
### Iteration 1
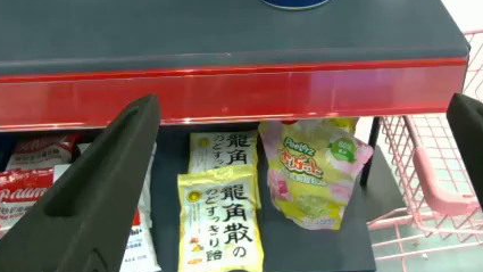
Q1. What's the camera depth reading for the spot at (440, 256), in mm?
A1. about 992 mm

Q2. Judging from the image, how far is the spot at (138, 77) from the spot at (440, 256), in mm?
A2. about 1030 mm

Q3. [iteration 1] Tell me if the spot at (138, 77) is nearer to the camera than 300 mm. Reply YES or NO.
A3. YES

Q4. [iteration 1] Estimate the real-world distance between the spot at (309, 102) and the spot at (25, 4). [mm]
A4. about 251 mm


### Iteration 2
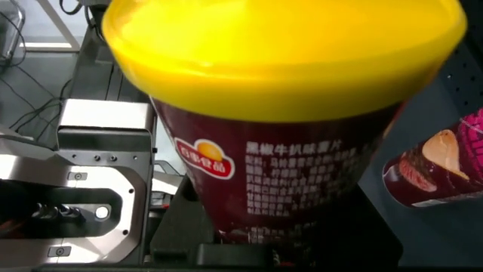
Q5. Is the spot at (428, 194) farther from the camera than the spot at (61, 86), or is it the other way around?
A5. the spot at (61, 86)

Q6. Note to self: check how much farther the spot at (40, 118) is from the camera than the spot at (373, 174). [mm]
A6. about 978 mm

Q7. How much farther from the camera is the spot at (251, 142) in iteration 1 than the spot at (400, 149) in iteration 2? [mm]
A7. 354 mm

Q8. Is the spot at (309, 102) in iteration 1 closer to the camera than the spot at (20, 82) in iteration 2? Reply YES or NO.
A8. YES

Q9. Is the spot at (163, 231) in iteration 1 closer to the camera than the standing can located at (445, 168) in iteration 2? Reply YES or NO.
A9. NO

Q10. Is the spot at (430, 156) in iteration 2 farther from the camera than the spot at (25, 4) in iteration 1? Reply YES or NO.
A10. NO

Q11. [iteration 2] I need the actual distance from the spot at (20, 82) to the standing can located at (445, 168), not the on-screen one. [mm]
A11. about 1844 mm

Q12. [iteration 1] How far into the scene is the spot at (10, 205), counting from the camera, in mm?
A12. about 621 mm

